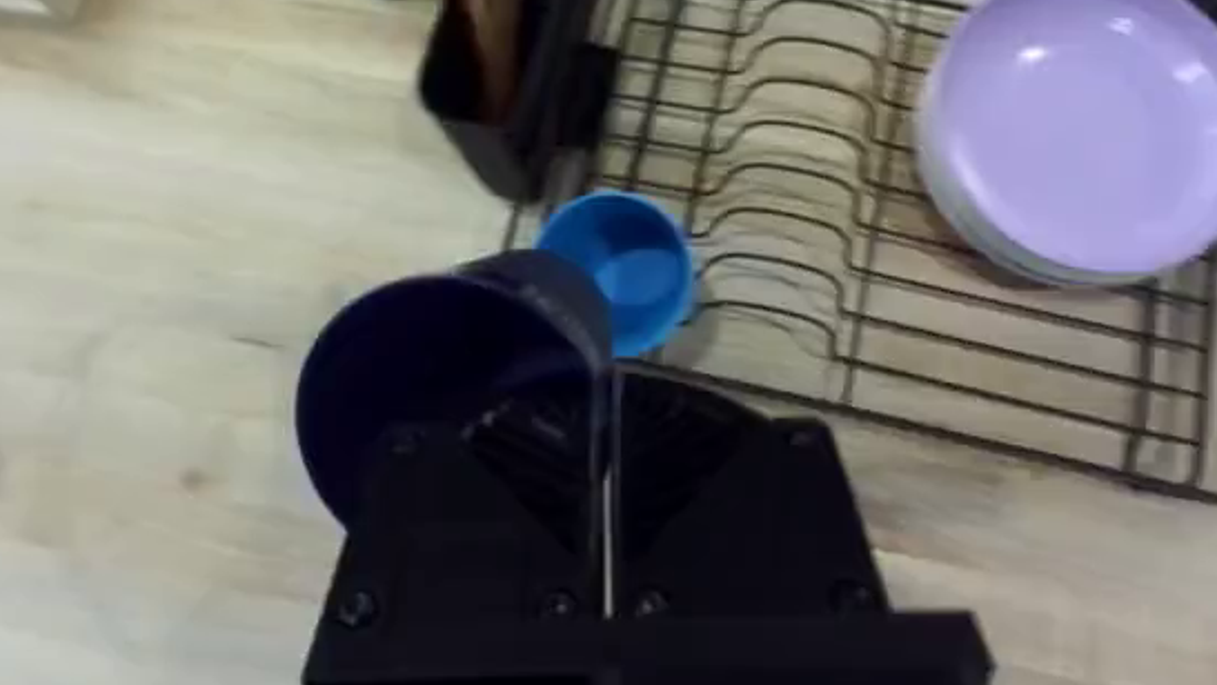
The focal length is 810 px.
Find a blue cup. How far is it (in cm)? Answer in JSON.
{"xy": [612, 232], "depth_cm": 40.6}
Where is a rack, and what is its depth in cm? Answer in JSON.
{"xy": [859, 321], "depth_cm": 47.9}
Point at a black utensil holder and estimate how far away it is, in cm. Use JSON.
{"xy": [508, 150], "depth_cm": 39.3}
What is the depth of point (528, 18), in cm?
42.4
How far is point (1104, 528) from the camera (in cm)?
44.8
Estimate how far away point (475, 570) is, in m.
0.124
